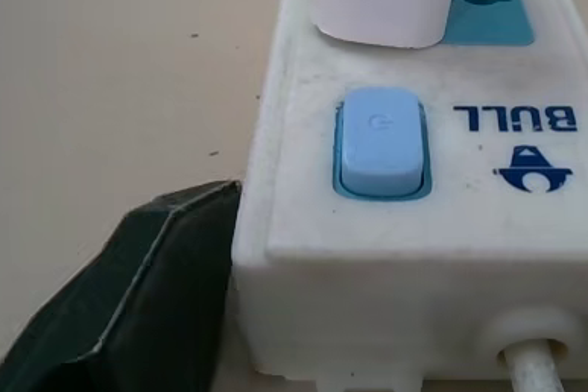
Q: What is the depth value of the power strip? Answer in a sentence.
A: The camera is 75 mm from the power strip.
Q: Determine whether the blue switch at column 382, row 120 is narrower than 30 mm. (yes/no)
A: Yes.
Q: How far does the blue switch at column 382, row 120 lie from the point of view of this shot? Tell me briefly.
A: About 82 mm.
